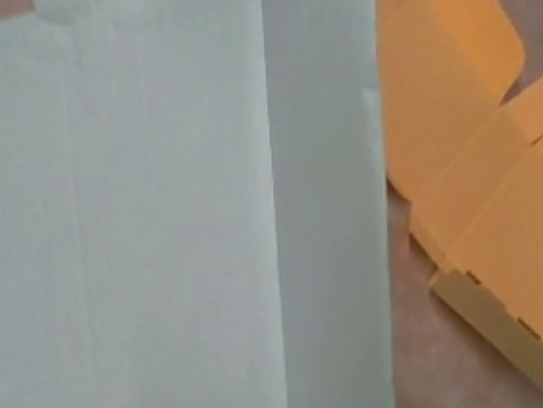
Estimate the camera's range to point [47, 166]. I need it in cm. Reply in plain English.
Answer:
The depth is 18.3 cm.
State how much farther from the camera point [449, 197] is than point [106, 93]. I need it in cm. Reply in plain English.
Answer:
About 34.2 cm.
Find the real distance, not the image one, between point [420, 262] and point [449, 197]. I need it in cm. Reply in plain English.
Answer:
That's roughly 5.9 cm.
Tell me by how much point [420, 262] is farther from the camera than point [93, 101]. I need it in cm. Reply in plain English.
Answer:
30.6 cm, approximately.
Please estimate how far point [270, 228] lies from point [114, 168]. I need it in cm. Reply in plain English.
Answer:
It's about 4.3 cm.
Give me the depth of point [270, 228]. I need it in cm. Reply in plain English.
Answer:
I'd say 15.1 cm.
